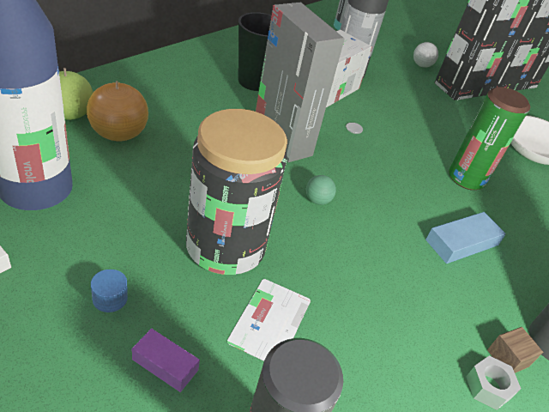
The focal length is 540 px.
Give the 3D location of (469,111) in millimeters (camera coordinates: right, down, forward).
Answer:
(320, -156, 880)

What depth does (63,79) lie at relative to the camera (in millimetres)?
659

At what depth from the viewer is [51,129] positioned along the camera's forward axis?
525 mm

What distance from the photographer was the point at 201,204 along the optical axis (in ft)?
1.635

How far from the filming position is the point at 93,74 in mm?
776

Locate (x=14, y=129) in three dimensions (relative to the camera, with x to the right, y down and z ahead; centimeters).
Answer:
(-24.1, -7.1, 50.3)

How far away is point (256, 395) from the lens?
1.185 ft

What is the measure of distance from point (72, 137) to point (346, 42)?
419 millimetres

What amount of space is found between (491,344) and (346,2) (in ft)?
2.224

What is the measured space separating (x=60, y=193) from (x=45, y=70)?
148 millimetres

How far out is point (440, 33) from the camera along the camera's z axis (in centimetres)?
108.4

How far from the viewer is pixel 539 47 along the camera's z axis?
2.954 ft

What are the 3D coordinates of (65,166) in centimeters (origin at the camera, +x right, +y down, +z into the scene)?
(-22.1, -4.1, 57.4)

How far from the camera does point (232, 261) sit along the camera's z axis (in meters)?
0.536

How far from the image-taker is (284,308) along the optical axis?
1.765 ft

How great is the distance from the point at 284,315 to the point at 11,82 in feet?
1.067
